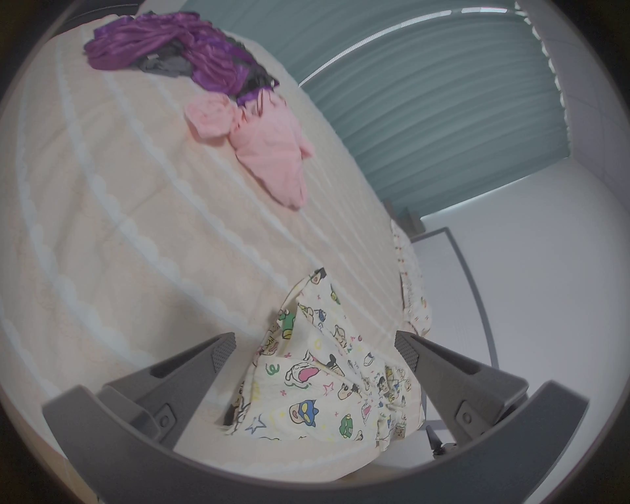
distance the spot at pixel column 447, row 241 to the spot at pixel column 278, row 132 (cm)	154.7
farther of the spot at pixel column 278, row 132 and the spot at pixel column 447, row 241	spot at pixel column 447, row 241
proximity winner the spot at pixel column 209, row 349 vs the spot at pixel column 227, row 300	spot at pixel column 209, row 349
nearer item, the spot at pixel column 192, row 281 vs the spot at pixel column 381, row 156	spot at pixel column 192, row 281
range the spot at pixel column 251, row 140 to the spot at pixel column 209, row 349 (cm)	26.6
